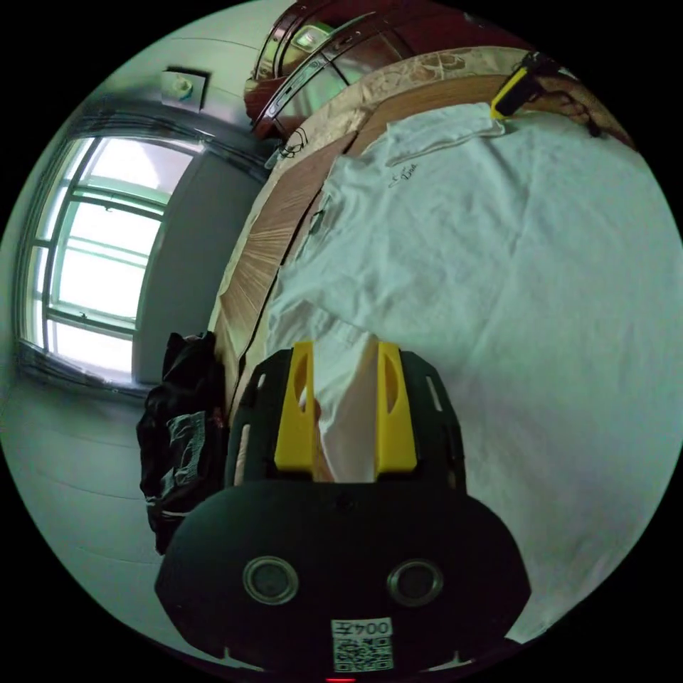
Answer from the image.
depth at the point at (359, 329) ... 27.7 centimetres
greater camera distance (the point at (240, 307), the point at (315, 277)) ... The point at (240, 307)
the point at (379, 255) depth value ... 28.1 centimetres
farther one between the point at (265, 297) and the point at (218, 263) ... The point at (218, 263)
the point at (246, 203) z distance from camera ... 162.6 centimetres
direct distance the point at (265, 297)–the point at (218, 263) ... 161.7 centimetres
